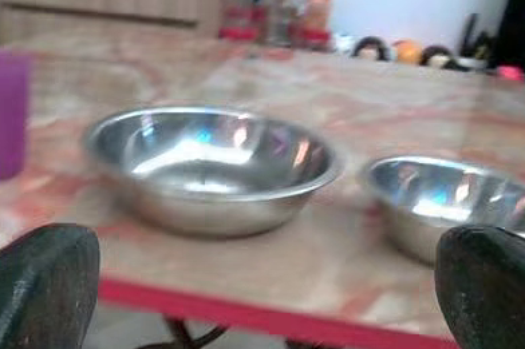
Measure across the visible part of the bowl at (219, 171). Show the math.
Real size ≈ 15.0 cm
Edge pixels: (105, 171), (339, 171)
Apparent size = 339 - 105 = 234 px
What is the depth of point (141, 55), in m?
0.862
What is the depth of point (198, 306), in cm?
29.4
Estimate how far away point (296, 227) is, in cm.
36.4
